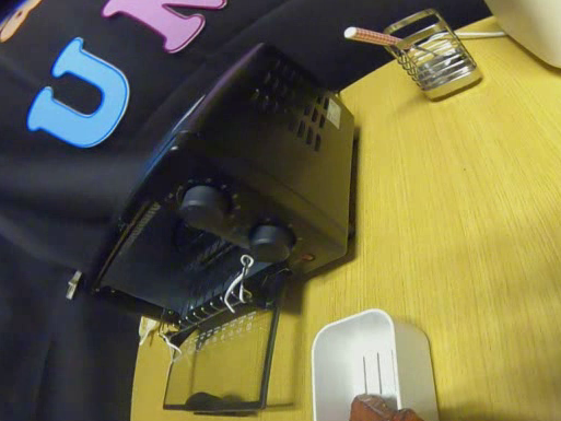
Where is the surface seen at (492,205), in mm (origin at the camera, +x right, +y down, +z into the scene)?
(156, -10, 236)

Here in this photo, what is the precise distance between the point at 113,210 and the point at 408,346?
1057 mm

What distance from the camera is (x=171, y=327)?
1.690 feet

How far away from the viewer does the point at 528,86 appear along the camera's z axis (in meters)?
0.288

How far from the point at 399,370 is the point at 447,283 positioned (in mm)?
88

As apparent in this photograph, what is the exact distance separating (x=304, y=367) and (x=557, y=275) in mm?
230

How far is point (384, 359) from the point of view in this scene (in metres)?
0.215

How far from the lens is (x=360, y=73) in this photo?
71.4 centimetres

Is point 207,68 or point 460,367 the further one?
point 207,68

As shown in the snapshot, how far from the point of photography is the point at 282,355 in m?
0.326

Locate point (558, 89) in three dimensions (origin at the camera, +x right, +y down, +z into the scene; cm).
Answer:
(24.3, -15.6, 25.4)

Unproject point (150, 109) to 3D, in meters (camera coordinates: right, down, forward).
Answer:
(-0.346, -0.298, 0.832)

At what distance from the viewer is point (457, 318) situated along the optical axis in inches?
7.85

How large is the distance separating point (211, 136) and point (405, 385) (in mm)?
232

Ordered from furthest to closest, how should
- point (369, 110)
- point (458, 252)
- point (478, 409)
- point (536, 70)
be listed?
point (369, 110) > point (536, 70) > point (458, 252) > point (478, 409)

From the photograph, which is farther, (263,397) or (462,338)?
(263,397)

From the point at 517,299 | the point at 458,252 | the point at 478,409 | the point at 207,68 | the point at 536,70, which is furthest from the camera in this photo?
the point at 207,68

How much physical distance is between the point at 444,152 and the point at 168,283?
0.437 meters

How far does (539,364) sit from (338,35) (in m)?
0.738

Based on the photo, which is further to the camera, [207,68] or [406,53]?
[207,68]

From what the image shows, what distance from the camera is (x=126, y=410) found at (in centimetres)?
82.2

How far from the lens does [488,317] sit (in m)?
0.182

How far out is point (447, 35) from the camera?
1.074 feet
